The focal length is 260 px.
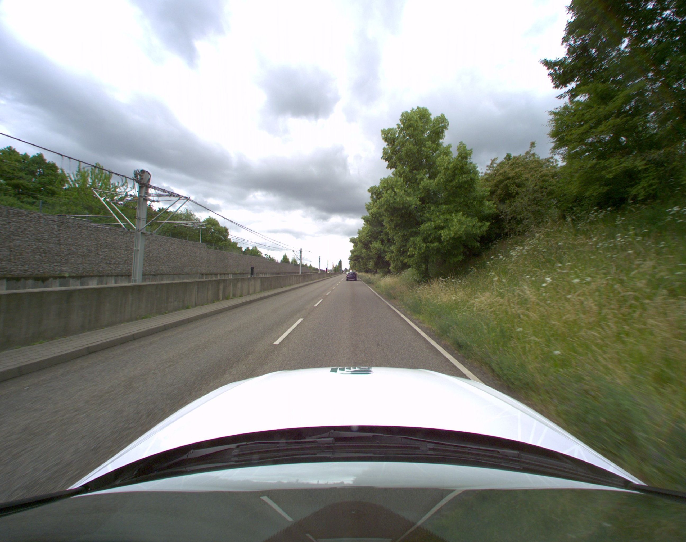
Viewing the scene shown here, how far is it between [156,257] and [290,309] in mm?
16671

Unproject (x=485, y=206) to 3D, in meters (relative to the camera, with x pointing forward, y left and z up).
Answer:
(13.82, -7.43, 3.33)

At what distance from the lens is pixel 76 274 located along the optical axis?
47.8ft

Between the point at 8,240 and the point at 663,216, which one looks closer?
the point at 663,216

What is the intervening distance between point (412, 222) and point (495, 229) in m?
5.49

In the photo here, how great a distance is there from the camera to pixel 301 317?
28.1 ft

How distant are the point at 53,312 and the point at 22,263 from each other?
11719 mm

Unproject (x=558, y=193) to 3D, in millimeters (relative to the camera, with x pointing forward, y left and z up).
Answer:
(10760, -8814, 3137)

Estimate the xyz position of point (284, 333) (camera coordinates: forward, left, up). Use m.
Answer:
(6.42, 1.59, -1.58)

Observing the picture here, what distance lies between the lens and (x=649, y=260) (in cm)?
464

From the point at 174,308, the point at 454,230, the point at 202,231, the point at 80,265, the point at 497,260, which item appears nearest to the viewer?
the point at 174,308

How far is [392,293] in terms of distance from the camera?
14681 millimetres

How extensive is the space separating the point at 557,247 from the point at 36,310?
44.7ft

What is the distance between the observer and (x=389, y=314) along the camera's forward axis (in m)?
9.09

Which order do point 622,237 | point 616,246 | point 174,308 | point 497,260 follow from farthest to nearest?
point 497,260 → point 174,308 → point 622,237 → point 616,246

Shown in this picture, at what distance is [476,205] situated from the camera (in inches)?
469

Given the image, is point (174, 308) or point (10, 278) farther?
point (10, 278)

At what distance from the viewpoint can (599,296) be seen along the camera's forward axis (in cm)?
387

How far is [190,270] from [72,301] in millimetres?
21289

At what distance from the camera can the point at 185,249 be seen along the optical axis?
79.7ft

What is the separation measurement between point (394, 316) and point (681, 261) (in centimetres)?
620

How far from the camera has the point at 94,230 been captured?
15.7m

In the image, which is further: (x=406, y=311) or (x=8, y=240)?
(x=8, y=240)
